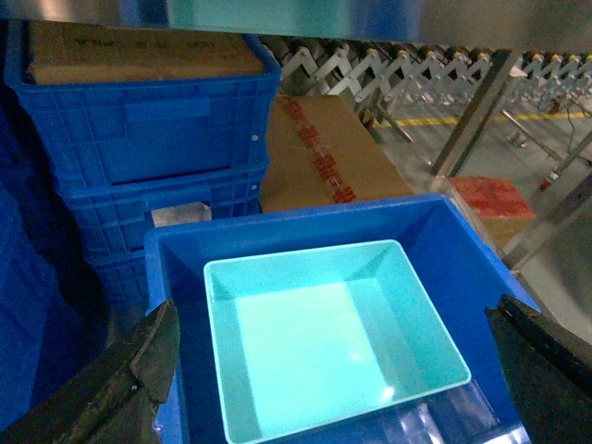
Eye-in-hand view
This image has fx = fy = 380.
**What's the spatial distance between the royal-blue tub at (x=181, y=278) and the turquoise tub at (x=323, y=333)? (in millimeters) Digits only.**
237

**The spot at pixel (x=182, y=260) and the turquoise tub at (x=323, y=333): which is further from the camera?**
turquoise tub at (x=323, y=333)

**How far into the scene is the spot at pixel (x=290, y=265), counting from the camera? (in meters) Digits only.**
0.586

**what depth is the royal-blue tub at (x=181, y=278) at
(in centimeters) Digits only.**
54.9

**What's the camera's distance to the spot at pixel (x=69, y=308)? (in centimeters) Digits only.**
68.0

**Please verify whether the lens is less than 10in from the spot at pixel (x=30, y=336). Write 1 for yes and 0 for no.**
0

